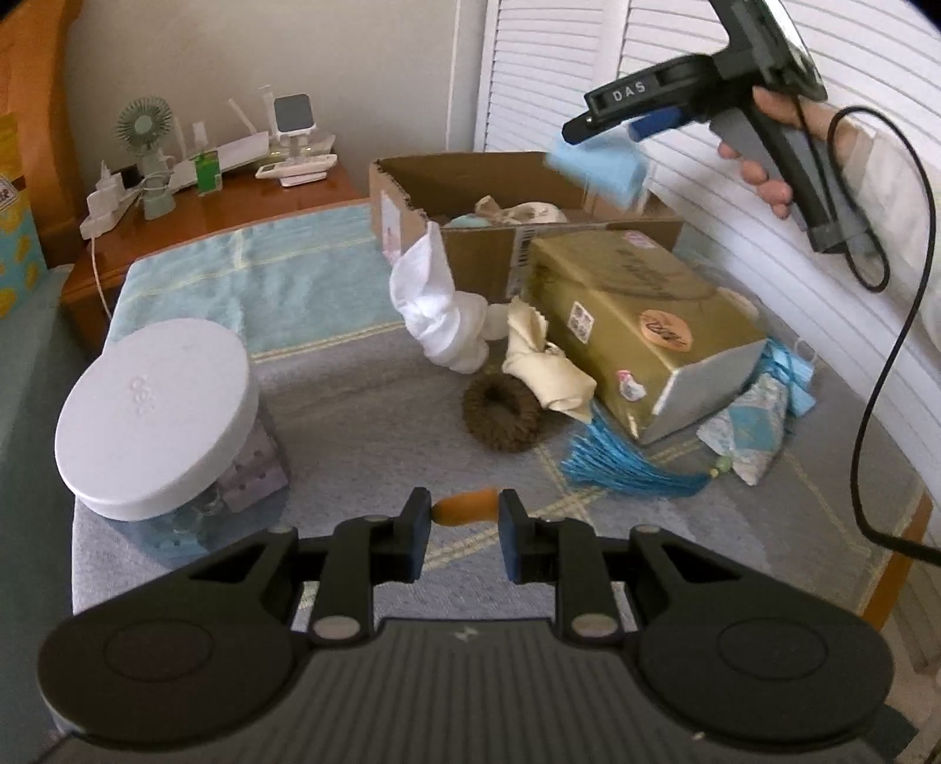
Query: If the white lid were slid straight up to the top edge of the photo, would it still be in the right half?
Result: no
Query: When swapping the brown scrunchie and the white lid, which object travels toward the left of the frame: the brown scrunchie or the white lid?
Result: the brown scrunchie
